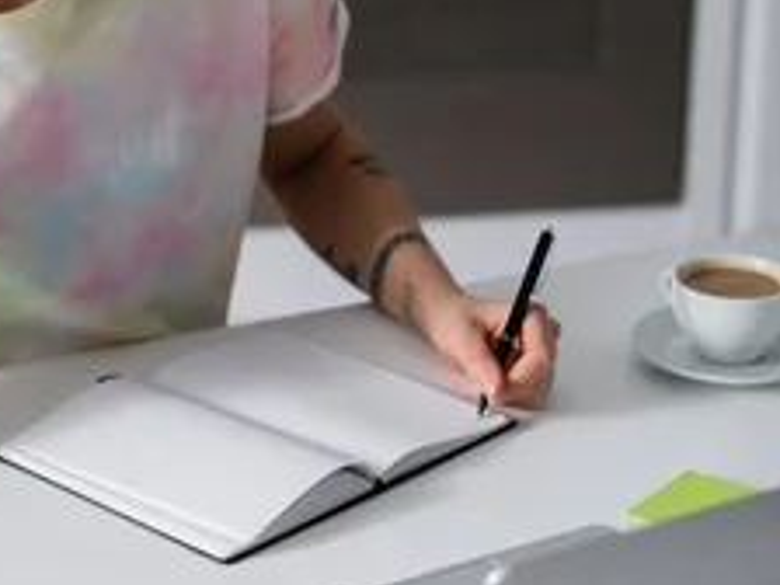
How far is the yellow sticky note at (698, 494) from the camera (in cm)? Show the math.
Edges: (628, 523), (750, 486)
Real span ≈ 7.4 cm
Span in the image = √((750 − 628)² + (523 − 486)²) = 127 px
Focal length ≈ 2660 px
Depth = focal length × real span / span in the image = 2660 × 7.4 / 127 = 155.0 cm
